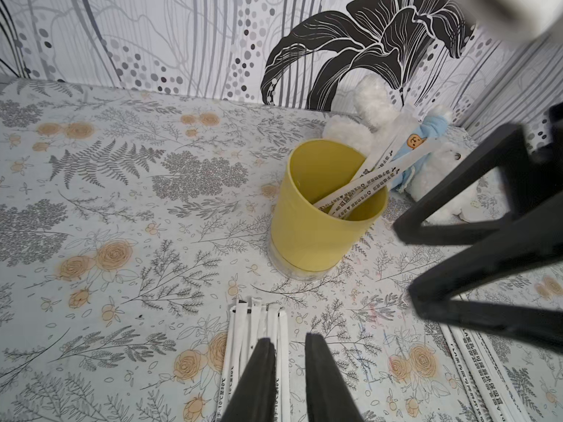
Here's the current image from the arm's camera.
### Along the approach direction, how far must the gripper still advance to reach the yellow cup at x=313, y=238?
around 15.7 centimeters

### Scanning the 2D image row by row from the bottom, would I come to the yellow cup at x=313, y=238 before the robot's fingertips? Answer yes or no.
no

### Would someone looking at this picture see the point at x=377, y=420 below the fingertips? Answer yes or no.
yes

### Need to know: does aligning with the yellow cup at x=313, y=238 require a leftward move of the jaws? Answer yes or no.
no

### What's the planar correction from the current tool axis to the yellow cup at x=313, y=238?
right: 2.8 centimeters and down: 5.9 centimeters

